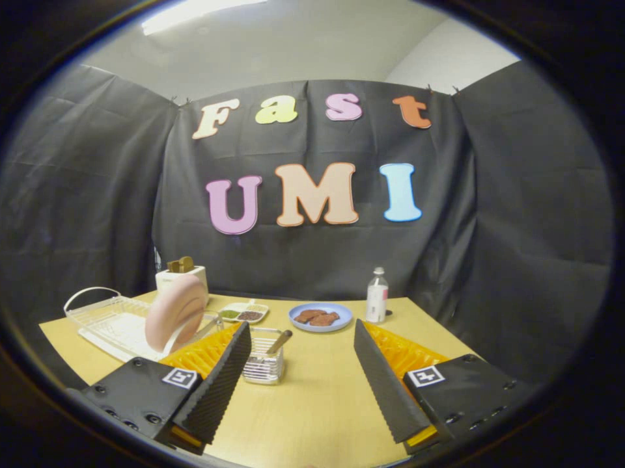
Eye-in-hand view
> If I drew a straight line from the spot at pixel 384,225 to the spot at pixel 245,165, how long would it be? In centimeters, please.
Roughly 73.6 centimeters.
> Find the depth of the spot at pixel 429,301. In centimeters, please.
Roughly 81.5 centimeters.
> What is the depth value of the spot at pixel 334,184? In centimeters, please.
The spot at pixel 334,184 sits about 93.0 centimeters away.
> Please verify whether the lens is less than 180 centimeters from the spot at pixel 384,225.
Yes.
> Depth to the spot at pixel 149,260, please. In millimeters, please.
The depth is 934 millimeters.
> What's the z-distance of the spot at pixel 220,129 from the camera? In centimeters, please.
Estimated at 99.8 centimeters.
